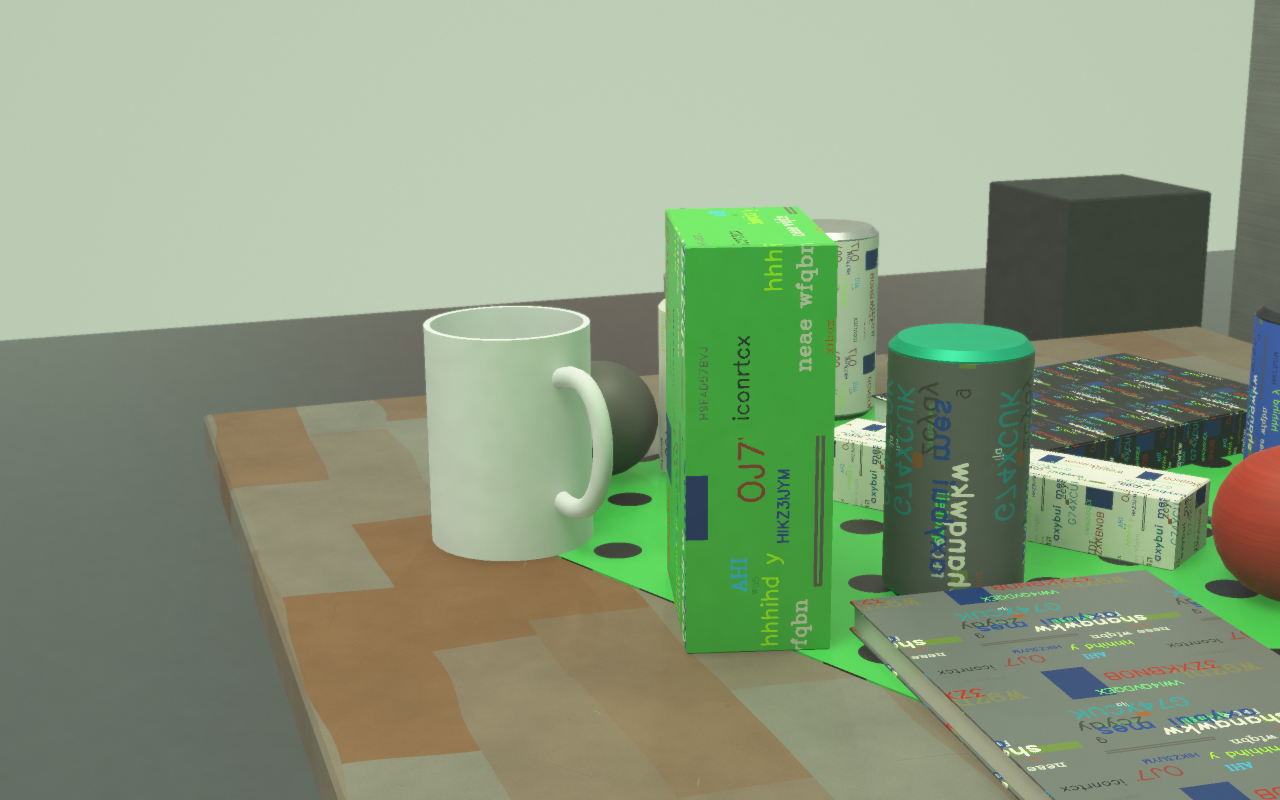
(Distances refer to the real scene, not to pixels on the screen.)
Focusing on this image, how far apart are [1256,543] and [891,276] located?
5.166 m

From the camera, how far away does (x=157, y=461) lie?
3.806m

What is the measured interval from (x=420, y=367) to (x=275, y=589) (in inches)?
151.59

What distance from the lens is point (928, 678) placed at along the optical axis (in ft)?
2.241

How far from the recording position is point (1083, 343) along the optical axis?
1.321m

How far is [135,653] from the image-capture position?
2.759 metres

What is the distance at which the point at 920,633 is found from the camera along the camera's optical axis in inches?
28.59

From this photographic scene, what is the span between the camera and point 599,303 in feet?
17.952

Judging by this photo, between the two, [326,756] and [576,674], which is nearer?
[326,756]

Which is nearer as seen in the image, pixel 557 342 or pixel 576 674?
pixel 576 674

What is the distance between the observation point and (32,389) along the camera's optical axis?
4.450 m

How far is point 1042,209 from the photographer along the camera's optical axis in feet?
11.306

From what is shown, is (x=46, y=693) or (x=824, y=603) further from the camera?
(x=46, y=693)

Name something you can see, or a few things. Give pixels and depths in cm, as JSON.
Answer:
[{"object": "mug", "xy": [514, 432], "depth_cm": 84.1}]

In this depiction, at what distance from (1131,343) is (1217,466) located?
1.083 ft

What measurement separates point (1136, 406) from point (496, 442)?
415 mm

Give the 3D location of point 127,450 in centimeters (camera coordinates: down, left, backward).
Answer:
(11.4, 116.0, -389.3)

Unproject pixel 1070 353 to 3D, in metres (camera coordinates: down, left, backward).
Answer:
(-0.035, -0.323, -1.289)
